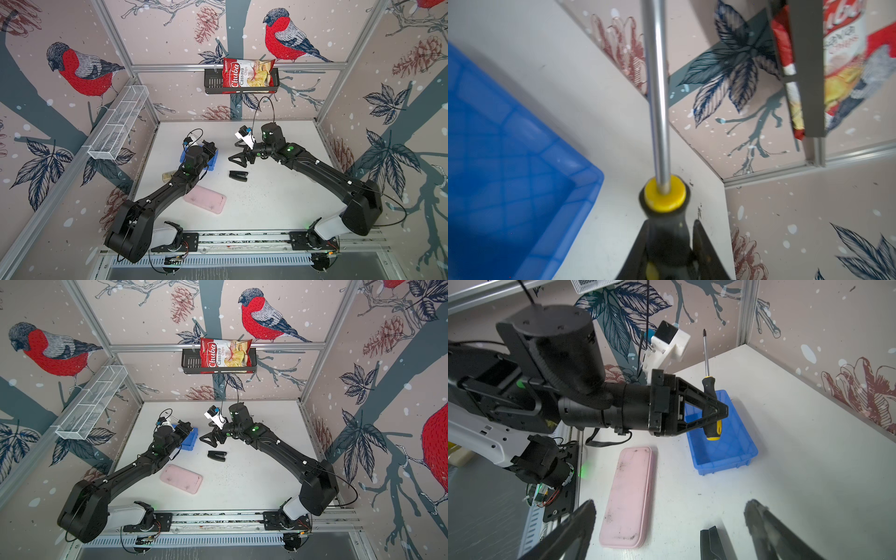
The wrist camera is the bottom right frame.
Question: In this image, is the pink case at (x=628, y=496) narrower than 0.05 m? Answer yes or no.
Answer: No.

Question: Checking: how far is the screwdriver at (x=709, y=387) from my camera right now in m?
Answer: 0.222

Question: Determine whether the black stapler at (x=712, y=544) or the pink case at (x=628, y=496) is closer to the camera.
Answer: black stapler

